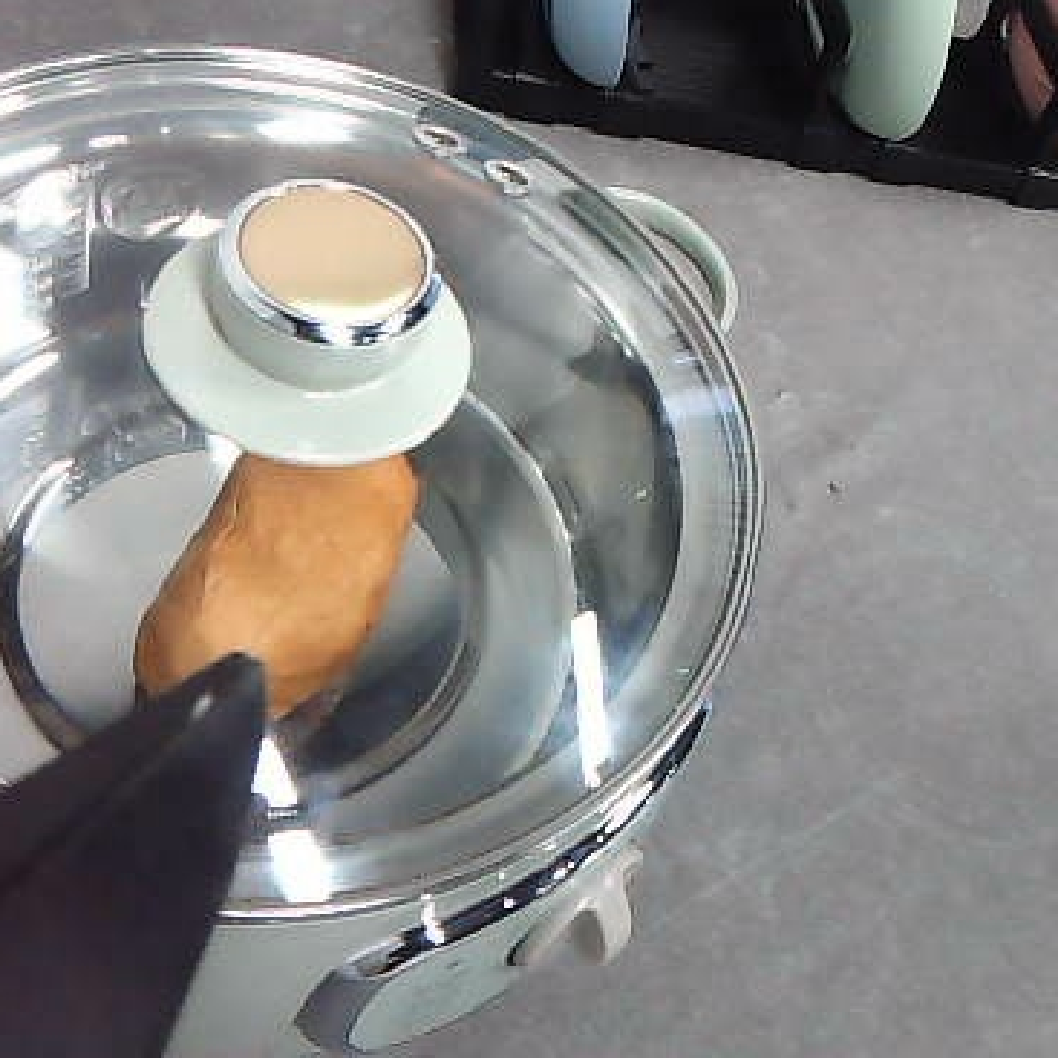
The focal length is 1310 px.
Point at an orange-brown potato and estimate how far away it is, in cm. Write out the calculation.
Location: (283, 575)
Endpoints: (199, 529), (367, 629)
Apparent span = sqrt((367 - 199)**2 + (629 - 529)**2) = 196 px
True span ~ 5.0 cm
Distance from the camera = focal length * true span / apparent span = 1310 * 5.0 / 196 = 33.4 cm
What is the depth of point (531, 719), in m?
0.400
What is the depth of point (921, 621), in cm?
52.6
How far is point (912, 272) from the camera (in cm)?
66.2
